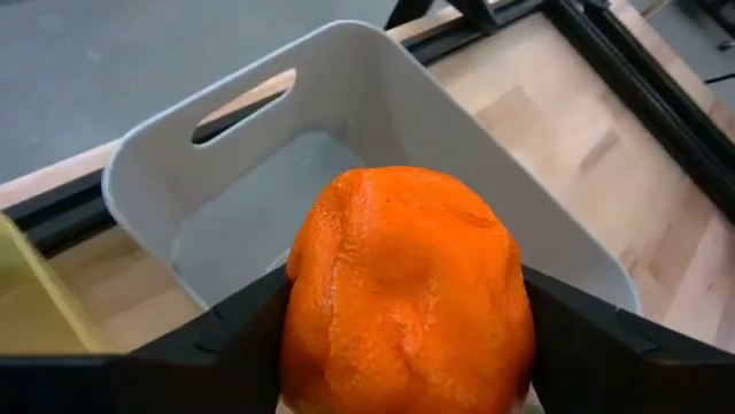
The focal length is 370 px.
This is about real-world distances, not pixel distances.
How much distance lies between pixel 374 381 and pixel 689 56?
11.572 feet

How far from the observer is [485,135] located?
0.176 metres

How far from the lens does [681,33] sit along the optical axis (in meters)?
2.665

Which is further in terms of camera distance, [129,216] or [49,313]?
[49,313]

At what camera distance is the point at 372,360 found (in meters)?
0.070

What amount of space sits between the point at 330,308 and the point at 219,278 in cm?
12.9

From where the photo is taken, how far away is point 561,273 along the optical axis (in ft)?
0.633

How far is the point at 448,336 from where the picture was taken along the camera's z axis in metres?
0.072

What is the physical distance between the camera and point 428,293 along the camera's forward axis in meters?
0.076

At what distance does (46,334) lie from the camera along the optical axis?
0.508 feet

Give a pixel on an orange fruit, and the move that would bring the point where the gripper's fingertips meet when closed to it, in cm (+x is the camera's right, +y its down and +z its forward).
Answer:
(409, 286), offset (-0.2, -0.3, -3.3)

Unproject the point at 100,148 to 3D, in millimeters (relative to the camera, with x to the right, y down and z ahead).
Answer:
(-138, -31, 188)

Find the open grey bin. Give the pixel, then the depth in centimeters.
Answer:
(230,161), 18.4 centimeters

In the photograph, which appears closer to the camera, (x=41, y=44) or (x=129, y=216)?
(x=129, y=216)

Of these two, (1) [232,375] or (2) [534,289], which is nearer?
(1) [232,375]

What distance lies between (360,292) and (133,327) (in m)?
0.145

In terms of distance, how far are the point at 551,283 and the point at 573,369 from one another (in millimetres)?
21

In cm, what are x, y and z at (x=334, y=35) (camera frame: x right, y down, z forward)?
(-1.6, -8.0, 17.0)

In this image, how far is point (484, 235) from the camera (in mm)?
85
